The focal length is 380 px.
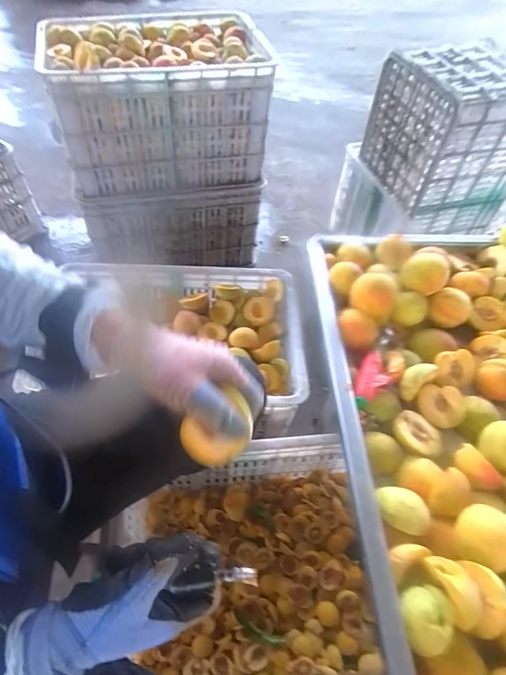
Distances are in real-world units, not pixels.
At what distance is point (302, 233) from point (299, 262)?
0.148 m

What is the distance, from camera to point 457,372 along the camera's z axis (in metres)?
0.551

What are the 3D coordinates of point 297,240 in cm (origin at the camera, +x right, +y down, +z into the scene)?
(15.4, -33.2, 145.0)

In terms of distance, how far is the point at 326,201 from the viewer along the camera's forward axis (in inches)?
64.64

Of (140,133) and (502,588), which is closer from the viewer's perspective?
(502,588)

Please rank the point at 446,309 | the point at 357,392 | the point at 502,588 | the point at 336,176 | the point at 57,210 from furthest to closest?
the point at 336,176
the point at 57,210
the point at 446,309
the point at 357,392
the point at 502,588

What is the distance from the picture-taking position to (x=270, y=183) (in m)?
1.718

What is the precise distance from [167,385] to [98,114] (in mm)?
888

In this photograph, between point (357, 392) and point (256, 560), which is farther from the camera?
point (256, 560)

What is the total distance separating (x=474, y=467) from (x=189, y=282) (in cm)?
69.3

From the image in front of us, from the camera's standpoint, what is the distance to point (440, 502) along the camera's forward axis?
41.2cm

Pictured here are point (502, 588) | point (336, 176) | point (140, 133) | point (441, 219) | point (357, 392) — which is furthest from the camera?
point (336, 176)

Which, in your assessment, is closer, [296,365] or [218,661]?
[218,661]

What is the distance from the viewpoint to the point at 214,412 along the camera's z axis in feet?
0.957

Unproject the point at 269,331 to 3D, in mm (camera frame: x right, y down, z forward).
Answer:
(33, -6, 852)

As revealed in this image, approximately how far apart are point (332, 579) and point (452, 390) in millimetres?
344

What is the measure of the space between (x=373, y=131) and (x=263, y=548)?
1.205m

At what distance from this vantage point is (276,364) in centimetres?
79.4

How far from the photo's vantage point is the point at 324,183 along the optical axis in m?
1.740

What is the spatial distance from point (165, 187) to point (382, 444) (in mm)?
939

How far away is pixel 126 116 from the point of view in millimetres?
947

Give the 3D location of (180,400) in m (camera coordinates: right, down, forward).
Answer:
(-0.059, 0.053, 0.296)

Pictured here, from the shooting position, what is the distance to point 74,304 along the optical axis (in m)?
0.331
